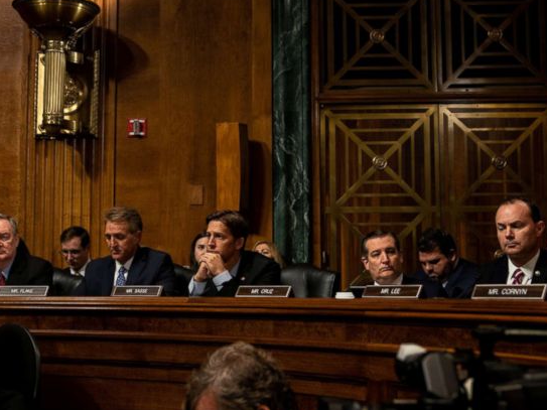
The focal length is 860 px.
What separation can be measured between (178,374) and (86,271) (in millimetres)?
1676

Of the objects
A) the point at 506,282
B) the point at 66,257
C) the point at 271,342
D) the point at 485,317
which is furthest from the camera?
the point at 66,257

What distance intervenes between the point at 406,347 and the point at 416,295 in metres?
1.79

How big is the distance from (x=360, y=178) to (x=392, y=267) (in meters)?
1.73

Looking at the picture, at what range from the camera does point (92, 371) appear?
3.29 m

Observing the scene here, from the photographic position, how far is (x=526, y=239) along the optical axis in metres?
3.63

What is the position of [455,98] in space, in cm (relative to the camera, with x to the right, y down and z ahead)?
(125, -73, 587)

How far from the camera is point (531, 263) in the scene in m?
3.65

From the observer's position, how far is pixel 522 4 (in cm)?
590

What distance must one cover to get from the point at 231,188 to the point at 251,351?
3.83m

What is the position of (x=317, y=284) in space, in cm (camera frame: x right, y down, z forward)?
(21, 38, 414)

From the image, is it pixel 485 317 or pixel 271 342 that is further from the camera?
pixel 271 342

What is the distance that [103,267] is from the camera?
15.0ft

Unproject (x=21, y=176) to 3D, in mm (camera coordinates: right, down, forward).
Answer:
(-1733, -194, 5906)

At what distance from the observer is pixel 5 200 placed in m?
5.90

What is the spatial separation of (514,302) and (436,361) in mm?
1221

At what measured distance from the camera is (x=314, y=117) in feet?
19.5

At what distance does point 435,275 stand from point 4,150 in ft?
10.4

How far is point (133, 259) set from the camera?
452 cm

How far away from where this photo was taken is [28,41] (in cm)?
602

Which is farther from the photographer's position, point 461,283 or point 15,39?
point 15,39

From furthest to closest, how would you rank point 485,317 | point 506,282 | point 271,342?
point 506,282
point 271,342
point 485,317

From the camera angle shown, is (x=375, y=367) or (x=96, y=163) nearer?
(x=375, y=367)
